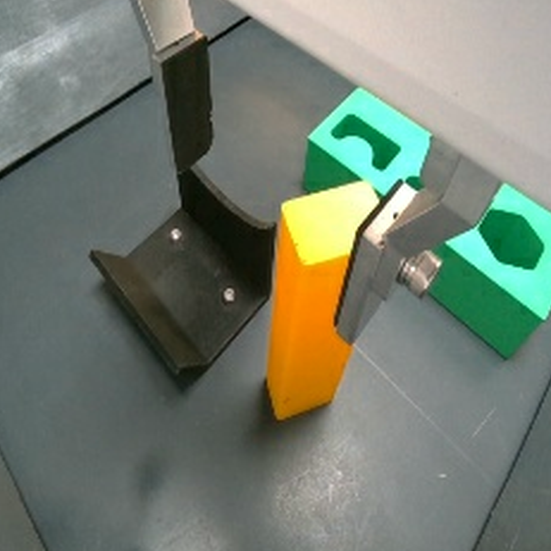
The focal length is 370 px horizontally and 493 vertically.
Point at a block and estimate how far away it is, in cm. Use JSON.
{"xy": [306, 358], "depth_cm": 23.6}
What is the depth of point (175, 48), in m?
0.138
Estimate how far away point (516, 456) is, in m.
0.282
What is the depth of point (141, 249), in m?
0.361
